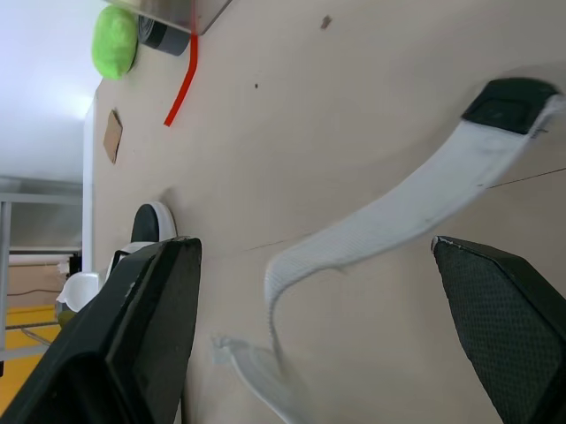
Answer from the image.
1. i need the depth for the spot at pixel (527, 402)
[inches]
2.5in
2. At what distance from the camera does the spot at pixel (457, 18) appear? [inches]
5.2in
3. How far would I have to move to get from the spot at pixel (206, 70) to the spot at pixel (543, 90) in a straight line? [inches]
10.7in
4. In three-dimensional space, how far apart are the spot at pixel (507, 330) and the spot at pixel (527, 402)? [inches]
0.5in
